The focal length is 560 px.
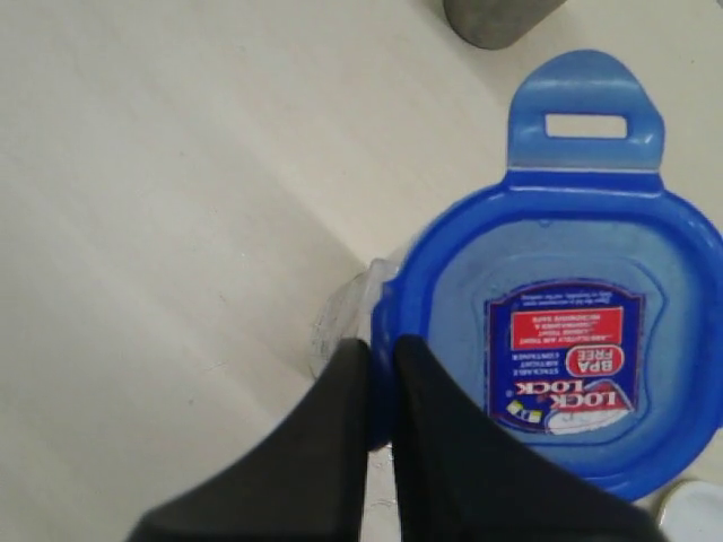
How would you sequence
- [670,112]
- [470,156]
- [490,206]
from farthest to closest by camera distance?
[670,112]
[470,156]
[490,206]

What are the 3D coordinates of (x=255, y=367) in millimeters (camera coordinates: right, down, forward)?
(-55, 62, 296)

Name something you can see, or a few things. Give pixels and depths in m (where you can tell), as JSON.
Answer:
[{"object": "grey steel cup", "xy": [498, 17]}, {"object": "lid", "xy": [565, 339], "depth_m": 0.124}]

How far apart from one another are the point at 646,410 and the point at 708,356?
18 mm

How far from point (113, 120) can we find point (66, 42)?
0.049m

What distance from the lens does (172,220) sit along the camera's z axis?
0.298 m

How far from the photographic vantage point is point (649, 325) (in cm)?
12.5

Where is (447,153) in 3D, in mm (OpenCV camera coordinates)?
(56, -63, 353)

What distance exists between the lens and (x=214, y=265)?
11.79 inches

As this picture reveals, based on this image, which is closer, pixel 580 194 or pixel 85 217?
pixel 580 194

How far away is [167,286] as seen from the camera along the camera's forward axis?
0.955ft

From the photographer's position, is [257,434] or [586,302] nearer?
[586,302]

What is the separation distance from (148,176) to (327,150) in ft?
0.329

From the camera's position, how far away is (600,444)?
12.5 cm

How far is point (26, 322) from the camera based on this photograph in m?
0.270

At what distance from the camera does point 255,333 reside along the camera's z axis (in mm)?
299

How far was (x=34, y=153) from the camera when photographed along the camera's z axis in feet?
0.935

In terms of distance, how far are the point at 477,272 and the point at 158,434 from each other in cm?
21.7
